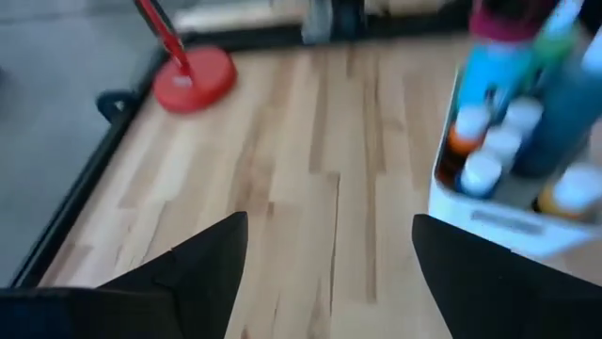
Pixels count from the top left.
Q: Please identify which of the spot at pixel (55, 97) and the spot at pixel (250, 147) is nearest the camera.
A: the spot at pixel (250, 147)
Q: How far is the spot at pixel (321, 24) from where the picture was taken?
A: roughly 54.3 cm
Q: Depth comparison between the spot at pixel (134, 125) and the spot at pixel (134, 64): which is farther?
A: the spot at pixel (134, 64)
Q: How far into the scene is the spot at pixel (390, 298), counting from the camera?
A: roughly 29.7 cm
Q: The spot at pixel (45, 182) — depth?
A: roughly 168.7 cm
